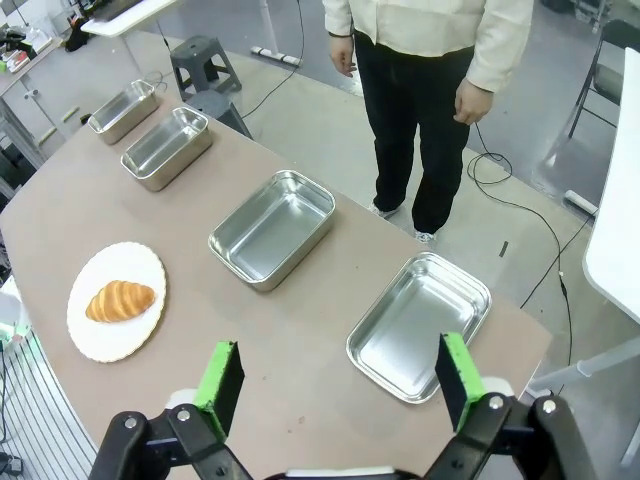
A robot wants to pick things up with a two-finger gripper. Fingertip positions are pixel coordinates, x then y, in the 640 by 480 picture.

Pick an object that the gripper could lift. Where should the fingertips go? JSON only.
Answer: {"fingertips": [[225, 283], [244, 263]]}

